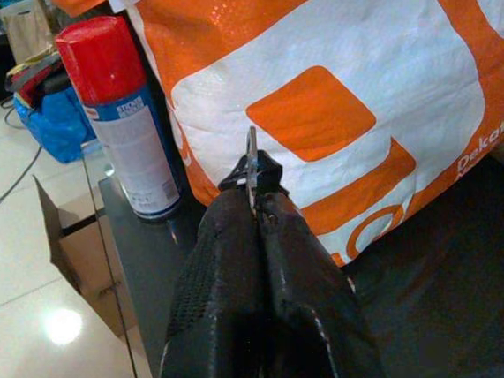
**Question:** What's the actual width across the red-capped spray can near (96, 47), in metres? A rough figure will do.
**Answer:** About 0.06 m

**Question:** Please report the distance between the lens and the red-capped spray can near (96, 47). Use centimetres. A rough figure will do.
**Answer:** About 28 cm

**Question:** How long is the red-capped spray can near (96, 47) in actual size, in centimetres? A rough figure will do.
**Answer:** About 20 cm

